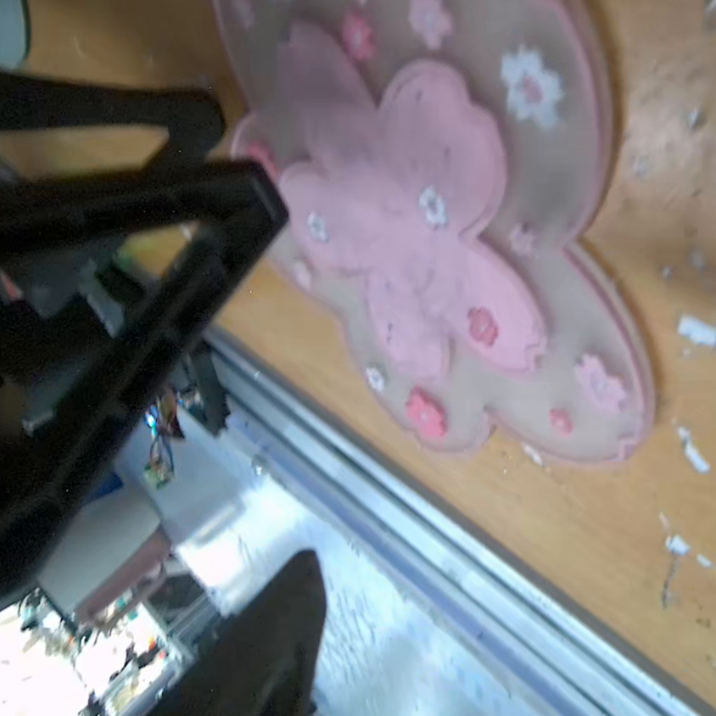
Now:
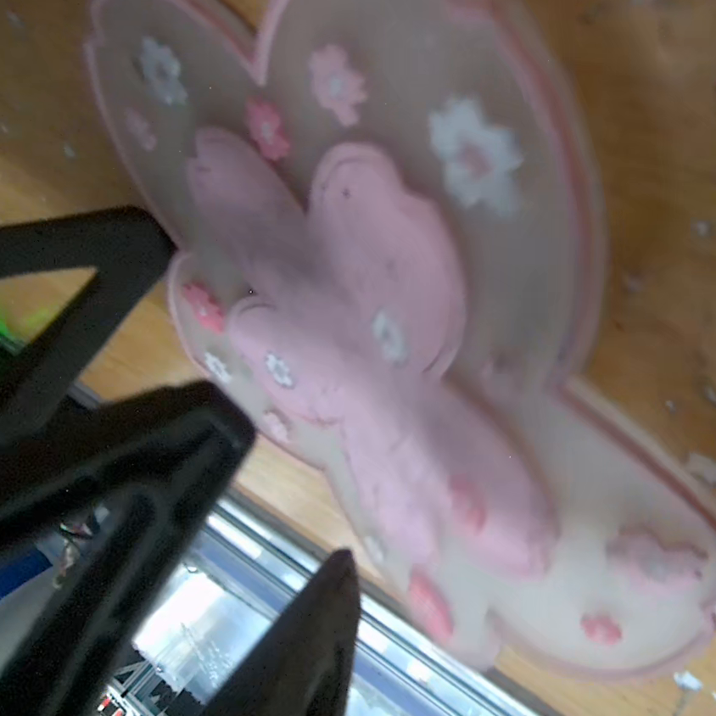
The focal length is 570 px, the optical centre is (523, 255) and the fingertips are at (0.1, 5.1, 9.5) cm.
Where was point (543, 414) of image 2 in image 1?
[550, 265]
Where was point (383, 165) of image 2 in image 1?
[455, 81]
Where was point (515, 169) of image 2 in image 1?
[559, 100]
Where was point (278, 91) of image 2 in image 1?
[375, 11]
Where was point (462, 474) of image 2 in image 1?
[482, 305]
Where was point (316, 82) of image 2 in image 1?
[412, 12]
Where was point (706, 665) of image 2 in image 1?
[691, 527]
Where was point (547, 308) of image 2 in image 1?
[568, 192]
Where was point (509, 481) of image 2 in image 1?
[520, 309]
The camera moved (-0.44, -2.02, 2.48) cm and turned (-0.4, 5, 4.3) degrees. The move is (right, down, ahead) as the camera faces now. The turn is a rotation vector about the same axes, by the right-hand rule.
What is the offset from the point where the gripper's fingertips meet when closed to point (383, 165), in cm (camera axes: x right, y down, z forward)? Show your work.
Match in image 1: (455, 81)
Lens distortion: small, but non-square pixels can throw off triangulation
Depth by eye ≈ 8.7 cm
Right of the camera = (x − centre x) × depth ÷ focal length = (383 − 523) × 8.7 ÷ 570 = -2.1 cm
Down from the camera = (y − centre y) × depth ÷ focal length = (165 − 255) × 8.7 ÷ 570 = -1.4 cm
From the fingertips = (right, down, depth) − fingertips = (-2.1, -1.4, 8.7) − (0.1, 5.1, 9.5) = (-2.2, -6.5, -0.8) cm
Between the fingers? no
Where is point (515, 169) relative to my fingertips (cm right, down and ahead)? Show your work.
Match in image 1: (559, 100)
Lens distortion: small, but non-square pixels can throw off triangulation
Depth by eye ≈ 7.7 cm
Right of the camera = (x − centre x) × depth ÷ focal length = (515 − 523) × 7.7 ÷ 570 = -0.1 cm
Down from the camera = (y − centre y) × depth ÷ focal length = (169 − 255) × 7.7 ÷ 570 = -1.2 cm
From the fingertips = (right, down, depth) − fingertips = (-0.1, -1.2, 7.7) − (0.1, 5.1, 9.5) = (-0.2, -6.3, -1.8) cm
Between the fingers? no
